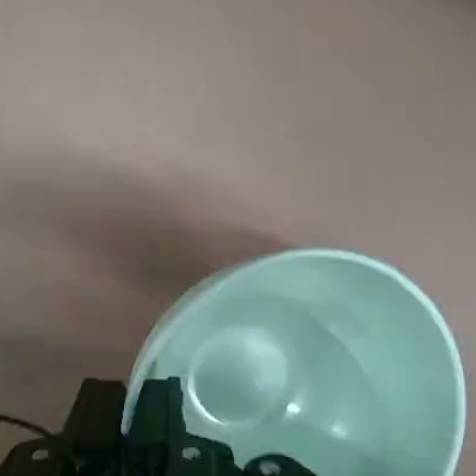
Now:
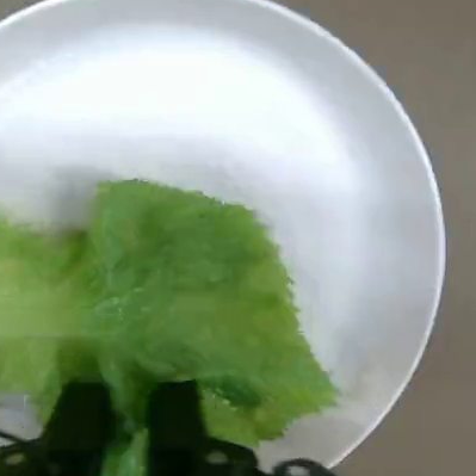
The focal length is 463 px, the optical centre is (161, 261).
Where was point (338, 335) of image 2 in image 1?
out of view
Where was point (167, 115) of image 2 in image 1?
out of view
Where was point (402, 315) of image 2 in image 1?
out of view
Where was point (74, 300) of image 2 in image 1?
out of view
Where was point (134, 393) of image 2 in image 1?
out of view
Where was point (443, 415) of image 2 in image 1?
out of view
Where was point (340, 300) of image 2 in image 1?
out of view
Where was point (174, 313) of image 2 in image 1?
out of view
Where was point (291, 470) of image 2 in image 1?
on the gripper
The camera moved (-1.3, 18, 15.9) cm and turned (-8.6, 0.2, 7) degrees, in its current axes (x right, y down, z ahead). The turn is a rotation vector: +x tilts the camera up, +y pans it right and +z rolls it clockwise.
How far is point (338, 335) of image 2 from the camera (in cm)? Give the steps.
Same point in image 1: out of view, so can't triangulate
Depth by eye ≈ 16.6 cm
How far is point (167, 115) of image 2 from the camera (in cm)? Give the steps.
Same point in image 1: out of view, so can't triangulate
Depth by eye ≈ 14.0 cm
